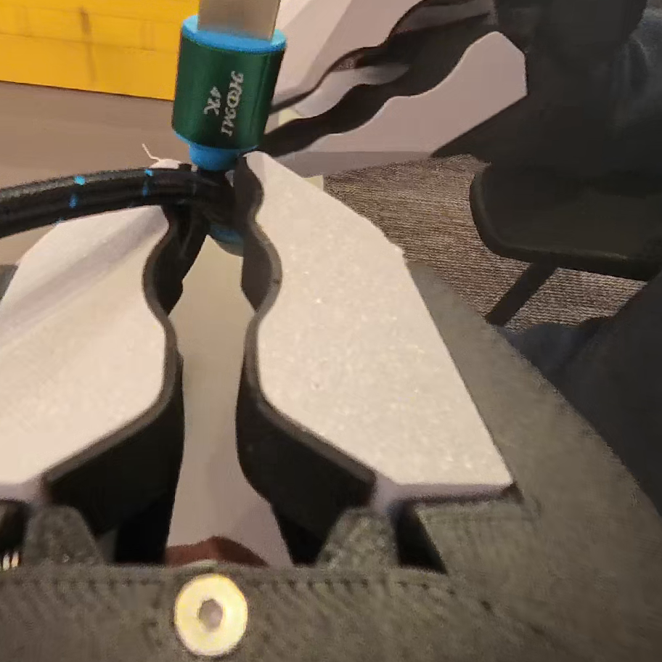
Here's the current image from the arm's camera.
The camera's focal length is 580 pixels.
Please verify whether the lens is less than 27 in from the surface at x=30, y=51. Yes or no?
Yes
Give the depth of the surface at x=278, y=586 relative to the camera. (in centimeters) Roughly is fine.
6 cm
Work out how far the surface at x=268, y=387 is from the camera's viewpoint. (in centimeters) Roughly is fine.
8 cm
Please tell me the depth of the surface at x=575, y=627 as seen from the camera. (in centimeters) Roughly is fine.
6 cm
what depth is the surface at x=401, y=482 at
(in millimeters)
70 mm
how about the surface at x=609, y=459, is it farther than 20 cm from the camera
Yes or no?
No
